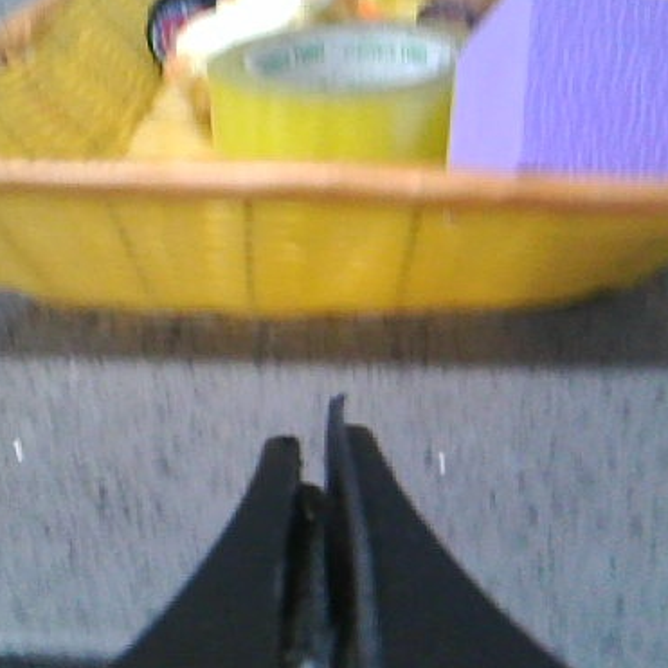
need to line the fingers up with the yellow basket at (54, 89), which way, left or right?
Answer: Left.
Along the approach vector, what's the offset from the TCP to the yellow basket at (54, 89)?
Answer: 29.4 cm.
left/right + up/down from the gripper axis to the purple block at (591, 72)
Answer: 7.5 cm right; 3.3 cm up.
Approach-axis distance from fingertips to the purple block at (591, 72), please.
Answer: 15.1 cm.
